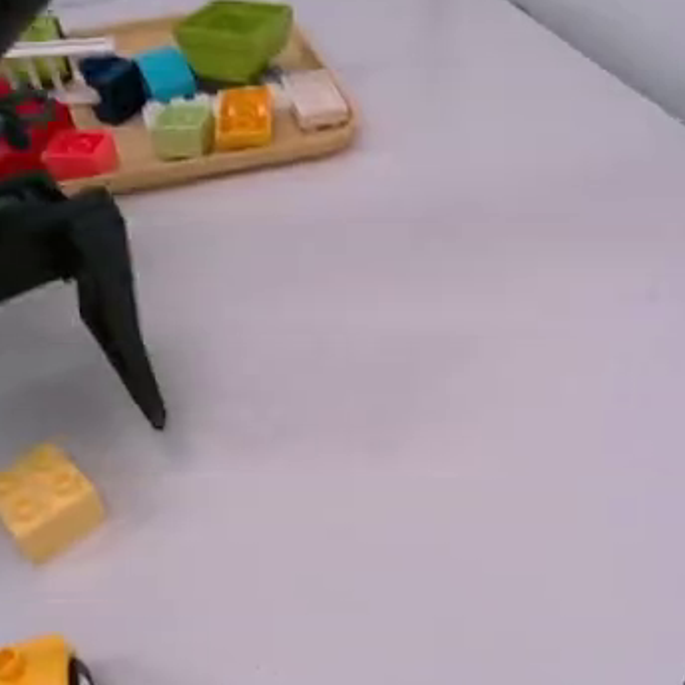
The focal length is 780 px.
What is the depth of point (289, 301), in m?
0.384
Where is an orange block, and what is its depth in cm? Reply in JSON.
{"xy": [245, 120], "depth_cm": 48.0}
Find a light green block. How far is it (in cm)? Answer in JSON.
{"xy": [180, 126], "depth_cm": 47.3}
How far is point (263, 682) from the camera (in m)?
0.245
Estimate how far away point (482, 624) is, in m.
0.253
